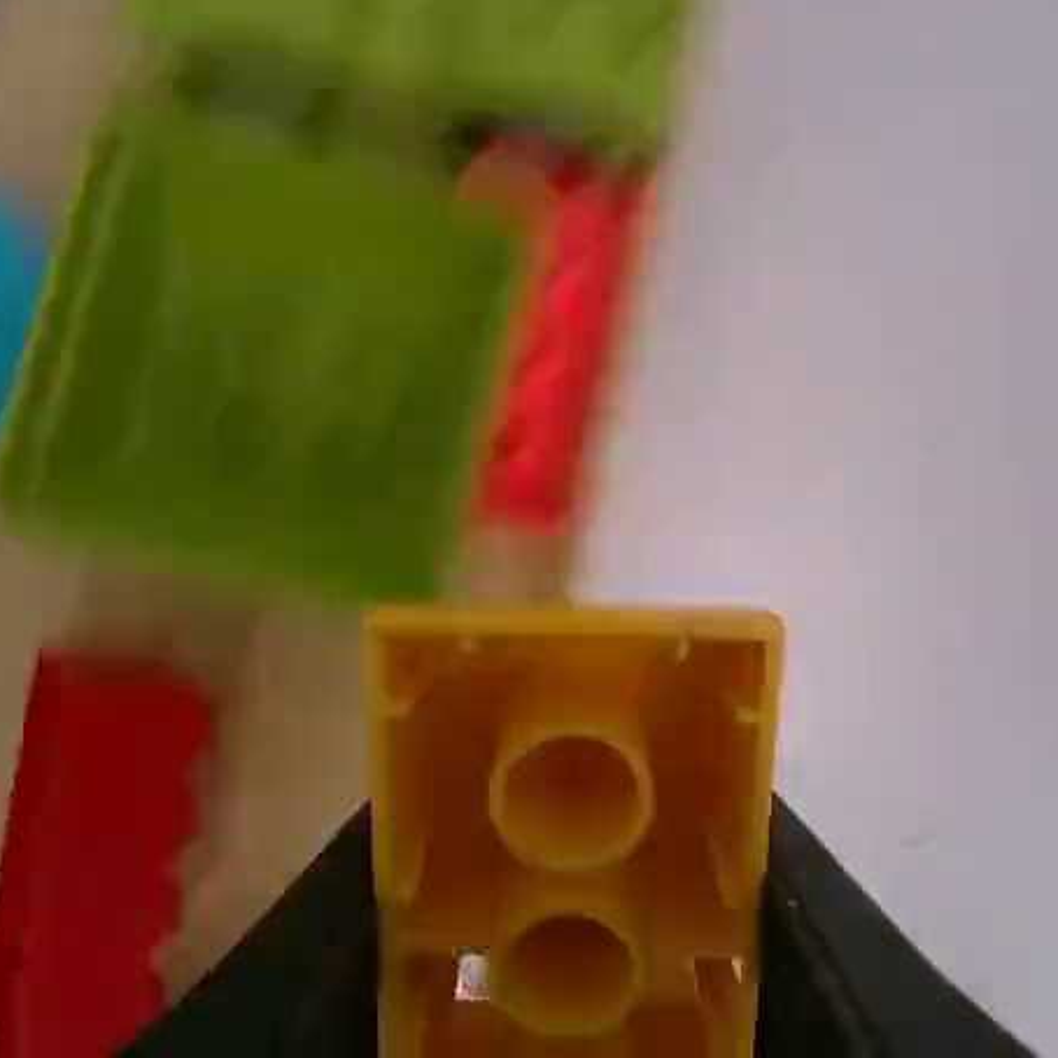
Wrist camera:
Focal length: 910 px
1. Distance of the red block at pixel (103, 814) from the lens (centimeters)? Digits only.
13.9
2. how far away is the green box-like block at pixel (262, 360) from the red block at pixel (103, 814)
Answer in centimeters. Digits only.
7.4
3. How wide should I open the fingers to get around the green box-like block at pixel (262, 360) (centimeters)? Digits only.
5.9
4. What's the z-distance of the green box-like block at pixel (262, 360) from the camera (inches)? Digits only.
5.2
